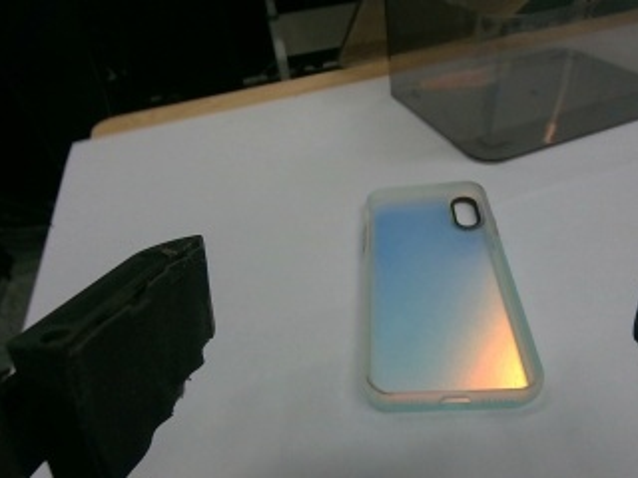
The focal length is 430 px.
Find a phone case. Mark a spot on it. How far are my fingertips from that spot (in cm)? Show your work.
Where the fingertips would meet: at (419, 268), depth ≈ 11.4 cm
Phone case: at (445, 295), depth ≈ 22.1 cm
Forward = object depth − fingertip depth = 22.1 − 11.4 = 10.7 cm
Right of the fingertips ≈ 2.2 cm
Down from the fingertips ≈ 2.1 cm
Distance = √(forward² + right² + down²) = √(10.7² + 2.2² + 2.1²) = 11.1 cm
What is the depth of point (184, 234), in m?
0.272
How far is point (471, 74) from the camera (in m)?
0.281
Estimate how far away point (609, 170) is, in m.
0.296
